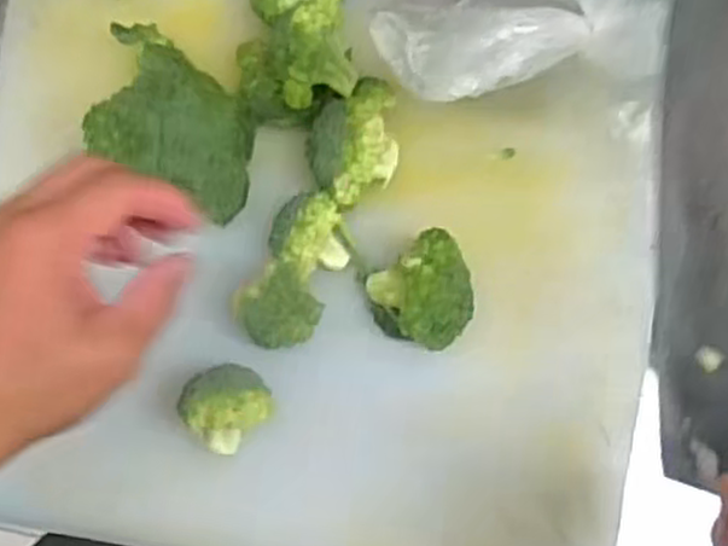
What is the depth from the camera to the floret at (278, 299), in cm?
47.4
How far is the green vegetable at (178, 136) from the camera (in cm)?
45.6
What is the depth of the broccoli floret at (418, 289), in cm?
48.0
